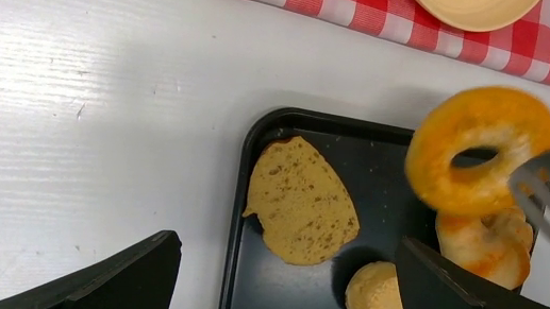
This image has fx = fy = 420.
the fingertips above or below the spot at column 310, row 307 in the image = above
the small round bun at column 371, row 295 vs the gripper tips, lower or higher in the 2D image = lower
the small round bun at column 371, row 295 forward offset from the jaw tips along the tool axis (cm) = 8.6
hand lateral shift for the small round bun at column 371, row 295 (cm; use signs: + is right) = +6.7
